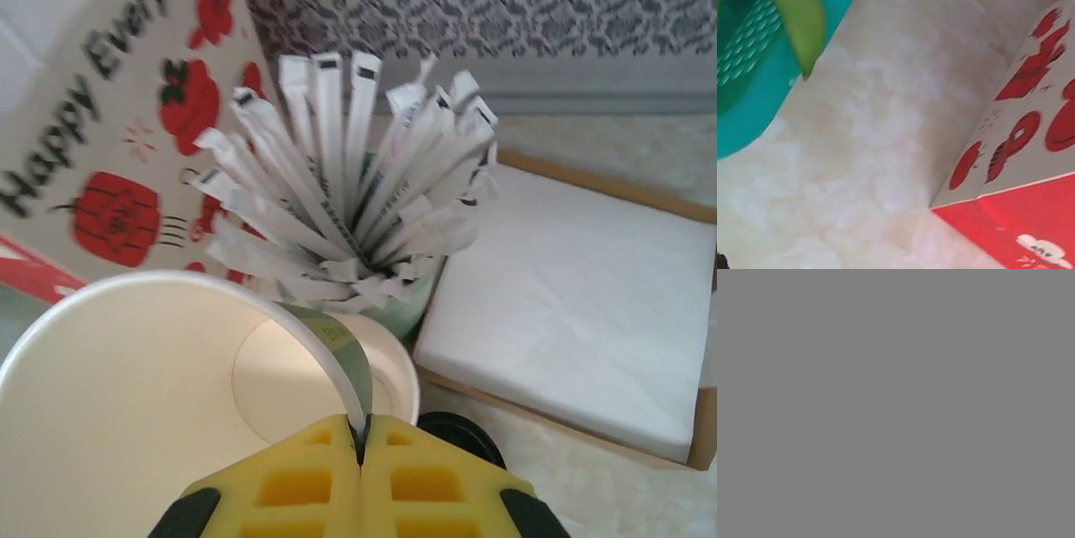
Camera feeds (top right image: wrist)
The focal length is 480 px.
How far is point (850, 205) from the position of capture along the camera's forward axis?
0.295 m

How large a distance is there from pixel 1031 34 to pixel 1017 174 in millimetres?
182

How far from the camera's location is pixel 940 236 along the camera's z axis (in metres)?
0.316

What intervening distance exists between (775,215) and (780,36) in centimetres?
12.3

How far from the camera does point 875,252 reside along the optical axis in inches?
11.61

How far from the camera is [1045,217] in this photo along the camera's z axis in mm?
245

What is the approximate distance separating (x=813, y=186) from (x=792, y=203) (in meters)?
0.015

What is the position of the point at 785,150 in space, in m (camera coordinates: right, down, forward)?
(-0.063, 0.009, 0.286)

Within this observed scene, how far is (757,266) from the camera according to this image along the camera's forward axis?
0.872 feet

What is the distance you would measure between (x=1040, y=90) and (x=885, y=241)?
5.27 inches

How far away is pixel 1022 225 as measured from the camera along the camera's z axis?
26.6 centimetres

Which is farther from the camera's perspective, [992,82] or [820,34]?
[992,82]

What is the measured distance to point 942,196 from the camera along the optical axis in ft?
1.021

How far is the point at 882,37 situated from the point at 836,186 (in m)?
0.108

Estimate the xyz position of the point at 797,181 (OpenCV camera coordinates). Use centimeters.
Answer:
(-5.6, 2.7, 28.4)

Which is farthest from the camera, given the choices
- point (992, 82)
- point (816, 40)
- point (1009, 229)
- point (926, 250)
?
point (992, 82)

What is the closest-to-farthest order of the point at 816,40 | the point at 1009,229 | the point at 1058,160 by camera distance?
the point at 816,40
the point at 1058,160
the point at 1009,229

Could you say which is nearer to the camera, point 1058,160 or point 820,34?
point 820,34

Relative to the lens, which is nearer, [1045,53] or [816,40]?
[816,40]

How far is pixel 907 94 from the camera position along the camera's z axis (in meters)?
0.330

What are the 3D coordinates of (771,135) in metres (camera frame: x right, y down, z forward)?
(-0.070, 0.000, 0.284)

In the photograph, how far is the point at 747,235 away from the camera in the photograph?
0.267 meters
